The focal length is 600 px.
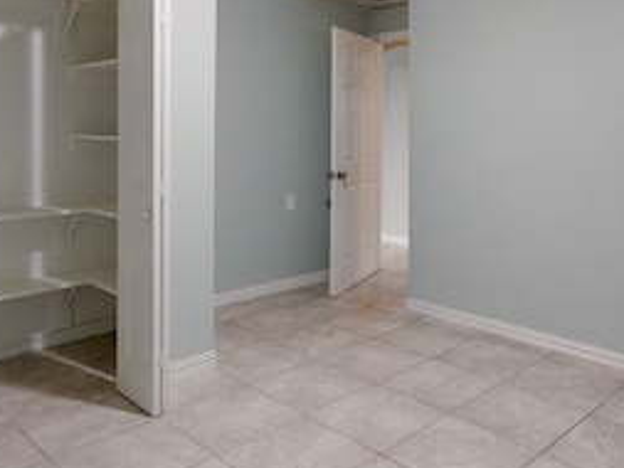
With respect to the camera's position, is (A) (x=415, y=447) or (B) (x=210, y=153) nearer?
(A) (x=415, y=447)

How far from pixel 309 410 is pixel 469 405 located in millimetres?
792

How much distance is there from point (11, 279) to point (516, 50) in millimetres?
3421

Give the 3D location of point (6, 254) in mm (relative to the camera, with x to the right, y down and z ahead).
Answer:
(-1779, 69, 3991)

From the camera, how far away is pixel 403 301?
4.90 meters

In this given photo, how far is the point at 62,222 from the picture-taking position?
4.14 meters

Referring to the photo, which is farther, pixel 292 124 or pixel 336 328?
pixel 292 124

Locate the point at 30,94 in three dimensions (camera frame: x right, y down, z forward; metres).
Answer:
(-1.70, -0.90, 3.93)

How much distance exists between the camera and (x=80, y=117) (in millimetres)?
4132

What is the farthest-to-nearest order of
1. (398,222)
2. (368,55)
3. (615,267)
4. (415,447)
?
(398,222)
(368,55)
(615,267)
(415,447)

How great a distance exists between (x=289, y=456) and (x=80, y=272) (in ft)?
6.83

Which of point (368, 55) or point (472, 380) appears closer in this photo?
point (472, 380)

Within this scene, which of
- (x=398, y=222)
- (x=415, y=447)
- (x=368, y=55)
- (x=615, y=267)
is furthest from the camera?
(x=398, y=222)

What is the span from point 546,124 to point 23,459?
3152 millimetres

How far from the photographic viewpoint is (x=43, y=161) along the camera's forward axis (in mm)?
4044

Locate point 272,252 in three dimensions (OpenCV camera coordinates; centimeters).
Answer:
(-29, 11, 527)

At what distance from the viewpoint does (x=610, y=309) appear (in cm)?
347

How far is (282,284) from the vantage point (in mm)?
5358

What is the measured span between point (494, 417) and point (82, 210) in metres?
2.52

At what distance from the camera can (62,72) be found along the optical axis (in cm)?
401

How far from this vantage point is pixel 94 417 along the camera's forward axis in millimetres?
3241

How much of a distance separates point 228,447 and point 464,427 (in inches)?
41.6

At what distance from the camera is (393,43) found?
18.2 ft
